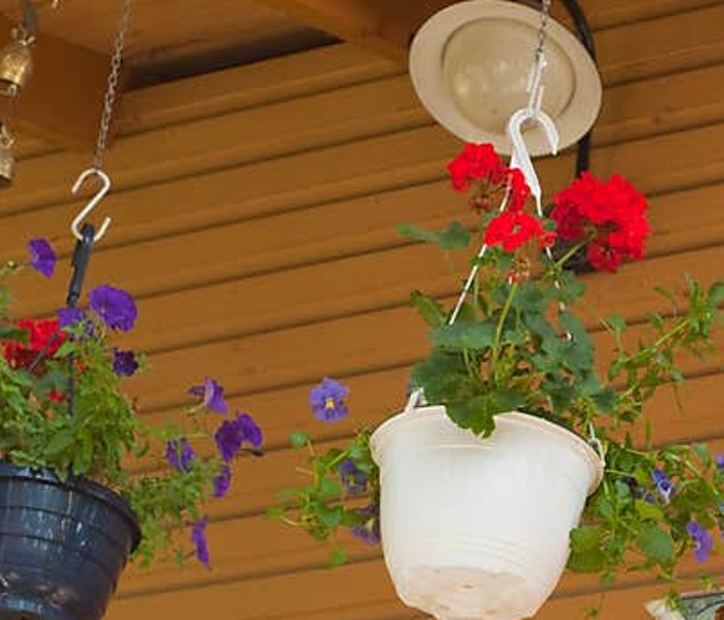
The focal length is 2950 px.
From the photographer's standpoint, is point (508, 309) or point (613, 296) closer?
point (508, 309)

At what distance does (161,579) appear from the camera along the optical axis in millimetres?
6262

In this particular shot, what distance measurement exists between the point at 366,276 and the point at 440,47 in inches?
39.5

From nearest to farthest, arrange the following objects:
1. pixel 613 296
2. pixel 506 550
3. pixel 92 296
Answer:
pixel 506 550, pixel 92 296, pixel 613 296

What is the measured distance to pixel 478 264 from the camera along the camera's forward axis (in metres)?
3.96

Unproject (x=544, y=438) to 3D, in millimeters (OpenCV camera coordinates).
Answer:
(241, 170, 3876)

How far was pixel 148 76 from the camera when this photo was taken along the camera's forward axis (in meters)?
6.88

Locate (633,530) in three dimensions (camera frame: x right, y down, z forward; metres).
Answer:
(0.37, 0.30, 4.04)

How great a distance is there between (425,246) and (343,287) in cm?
21

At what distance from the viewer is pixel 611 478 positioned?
4042 mm

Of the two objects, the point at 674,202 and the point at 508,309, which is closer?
the point at 508,309

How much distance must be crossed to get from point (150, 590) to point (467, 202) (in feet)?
3.49

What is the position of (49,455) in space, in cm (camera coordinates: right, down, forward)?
(-48, 22, 454)

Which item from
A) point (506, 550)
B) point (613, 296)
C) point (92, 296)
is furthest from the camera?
point (613, 296)

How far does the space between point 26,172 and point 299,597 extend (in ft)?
4.71

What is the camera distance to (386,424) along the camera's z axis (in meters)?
3.93

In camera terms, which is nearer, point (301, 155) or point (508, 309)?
point (508, 309)

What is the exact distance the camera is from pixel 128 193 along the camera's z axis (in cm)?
678

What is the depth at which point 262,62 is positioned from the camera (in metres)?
6.73

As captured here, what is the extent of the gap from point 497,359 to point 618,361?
0.92 feet

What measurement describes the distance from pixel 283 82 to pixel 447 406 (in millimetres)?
2910

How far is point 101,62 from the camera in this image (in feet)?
22.5

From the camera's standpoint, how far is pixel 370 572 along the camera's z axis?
5987 millimetres
